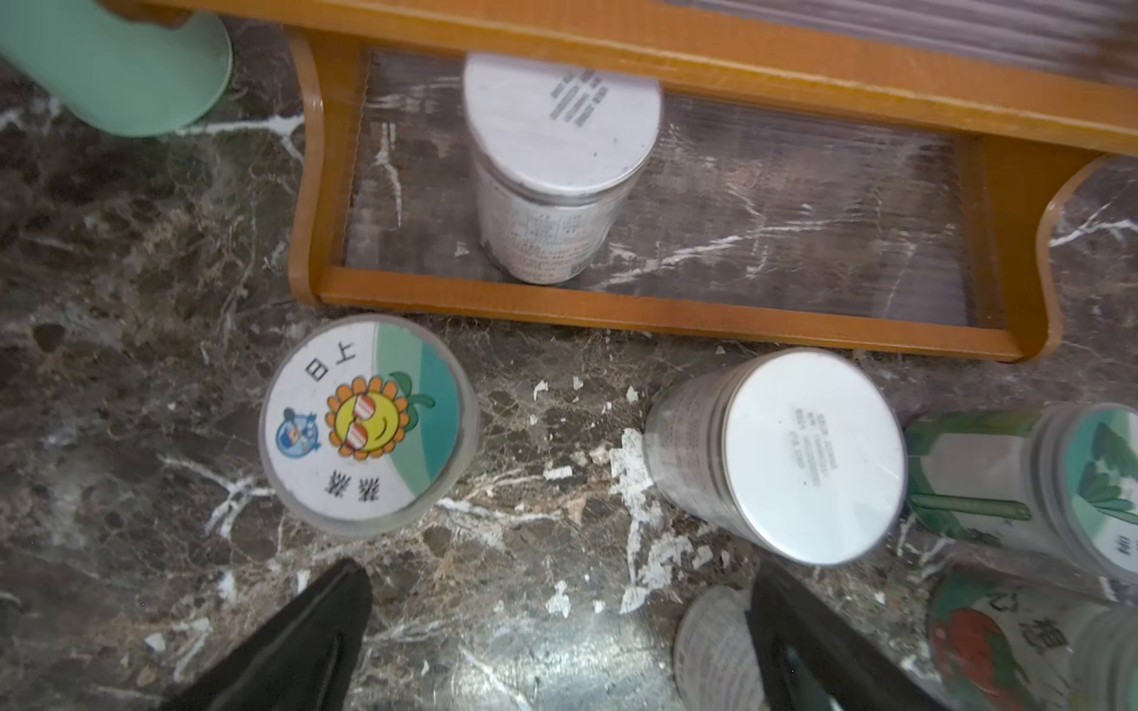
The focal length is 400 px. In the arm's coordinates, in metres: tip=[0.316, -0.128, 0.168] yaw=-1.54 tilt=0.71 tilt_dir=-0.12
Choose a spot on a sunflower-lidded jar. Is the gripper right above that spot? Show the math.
Sunflower-lidded jar: pixel (369, 410)
Spot straight below the gripper: (524, 504)
Error right in the image ≈ -0.067 m
Error up in the image ≈ 0.044 m
Image right, in the arm's axes = (cos(yaw), sin(yaw)) = (cos(-1.54), sin(-1.54)) = (0.031, -1.000)
Image up, in the arm's axes = (-sin(yaw), cos(yaw)) = (1.000, 0.031)
Move = error right × image right + error up × image up = -0.067 × (0.031, -1.000) + 0.044 × (1.000, 0.031) = (0.042, 0.068) m
New position = tip + move = (0.316, -0.128) + (0.042, 0.068) = (0.358, -0.060) m
Length of the move = √(0.042² + 0.068²) = 0.080 m
Lined up (within 0.02 m)? 0.080 ≥ 0.02, so no
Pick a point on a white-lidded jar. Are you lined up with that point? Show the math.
White-lidded jar: pixel (563, 127)
Spot straight below the gripper: (524, 504)
Error right in the image ≈ 0.007 m
Error up in the image ≈ 0.146 m
Image right, in the arm's axes = (cos(yaw), sin(yaw)) = (cos(-1.54), sin(-1.54)) = (0.031, -1.000)
Image up, in the arm's axes = (-sin(yaw), cos(yaw)) = (1.000, 0.031)
Move = error right × image right + error up × image up = 0.007 × (0.031, -1.000) + 0.146 × (1.000, 0.031) = (0.146, -0.002) m
New position = tip + move = (0.316, -0.128) + (0.146, -0.002) = (0.462, -0.130) m
Length of the move = √(0.146² + (-0.002)²) = 0.146 m
Lined up (within 0.02 m)? 0.146 ≥ 0.02, so no
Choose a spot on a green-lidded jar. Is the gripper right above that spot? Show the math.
Green-lidded jar: pixel (1025, 480)
Spot straight below the gripper: (524, 504)
Error right in the image ≈ 0.263 m
Error up in the image ≈ 0.014 m
Image right, in the arm's axes = (cos(yaw), sin(yaw)) = (cos(-1.54), sin(-1.54)) = (0.031, -1.000)
Image up, in the arm's axes = (-sin(yaw), cos(yaw)) = (1.000, 0.031)
Move = error right × image right + error up × image up = 0.263 × (0.031, -1.000) + 0.014 × (1.000, 0.031) = (0.022, -0.263) m
New position = tip + move = (0.316, -0.128) + (0.022, -0.263) = (0.338, -0.391) m
Length of the move = √(0.022² + (-0.263)²) = 0.264 m
Lined up (within 0.02 m)? 0.264 ≥ 0.02, so no
